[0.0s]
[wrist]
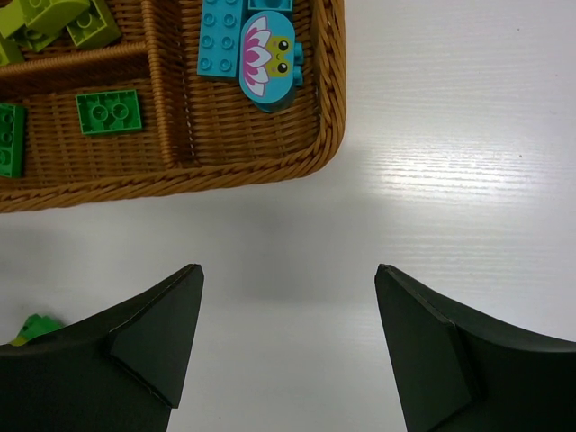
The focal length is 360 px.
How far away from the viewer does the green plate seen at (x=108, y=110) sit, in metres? Around 0.294 m.
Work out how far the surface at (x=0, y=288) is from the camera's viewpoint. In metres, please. Around 0.360 m.
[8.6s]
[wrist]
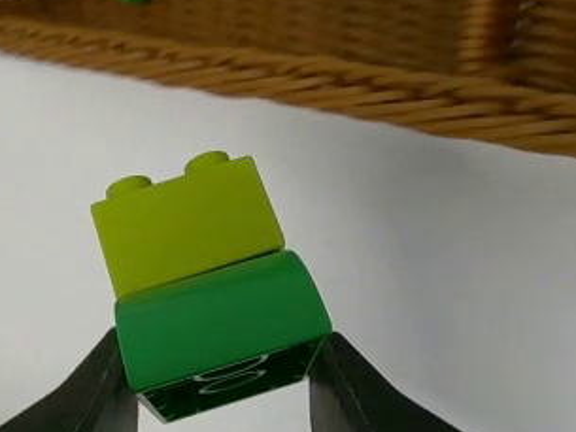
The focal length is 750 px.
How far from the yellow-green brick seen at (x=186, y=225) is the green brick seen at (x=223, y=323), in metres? Around 0.025 m.
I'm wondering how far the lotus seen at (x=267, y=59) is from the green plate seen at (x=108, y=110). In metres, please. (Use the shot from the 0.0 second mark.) Around 0.146 m.
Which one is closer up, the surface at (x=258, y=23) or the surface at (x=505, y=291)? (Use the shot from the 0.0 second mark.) The surface at (x=258, y=23).
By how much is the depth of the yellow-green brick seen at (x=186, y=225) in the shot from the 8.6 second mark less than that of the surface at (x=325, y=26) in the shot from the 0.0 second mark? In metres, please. 0.089 m.
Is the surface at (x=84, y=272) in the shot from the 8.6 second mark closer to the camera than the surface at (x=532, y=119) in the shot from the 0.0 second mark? No.
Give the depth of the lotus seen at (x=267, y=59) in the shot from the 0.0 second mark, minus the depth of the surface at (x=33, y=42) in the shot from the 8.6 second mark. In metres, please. -0.068 m.
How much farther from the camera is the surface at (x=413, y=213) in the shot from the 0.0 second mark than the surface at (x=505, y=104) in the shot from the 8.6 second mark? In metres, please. 0.071 m.
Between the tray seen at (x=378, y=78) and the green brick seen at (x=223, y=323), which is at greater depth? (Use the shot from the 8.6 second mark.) The tray.
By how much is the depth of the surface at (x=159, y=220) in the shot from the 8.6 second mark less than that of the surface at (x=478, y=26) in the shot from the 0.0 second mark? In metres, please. 0.127 m.
